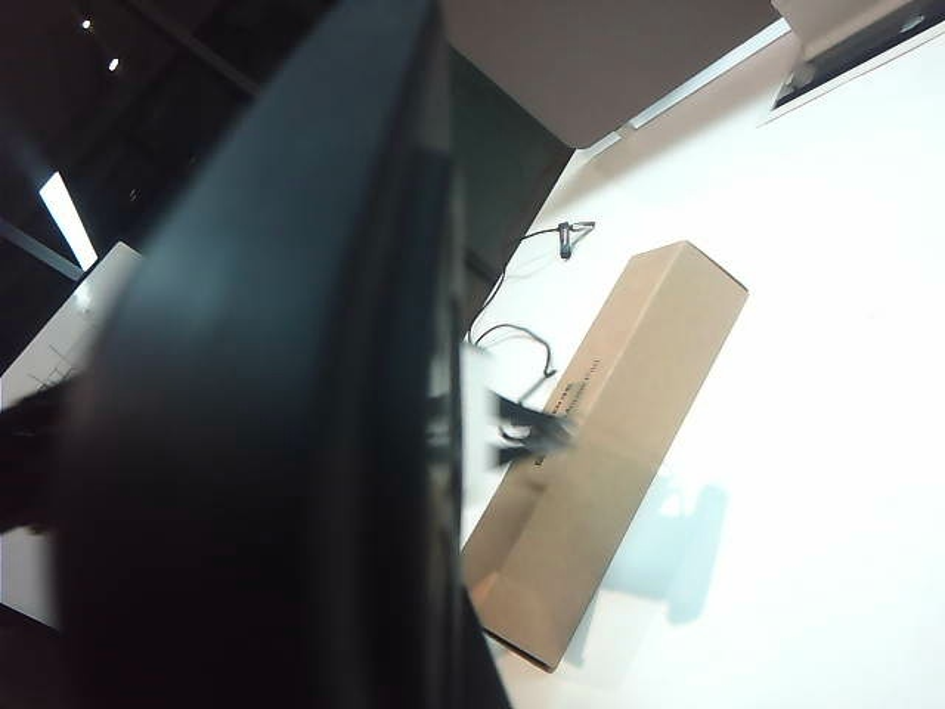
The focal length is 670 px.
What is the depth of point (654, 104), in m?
0.945
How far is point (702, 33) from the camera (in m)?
0.758
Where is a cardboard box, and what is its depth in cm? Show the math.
Pixel: (539, 550)
Edges: (496, 635), (694, 249)
Apparent size = sqrt((694 - 496)**2 + (635 - 249)**2) = 434 px
Real size ~ 28.8 cm
Distance = focal length * real size / apparent size = 670 * 28.8 / 434 = 44.5 cm
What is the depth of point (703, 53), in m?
0.782
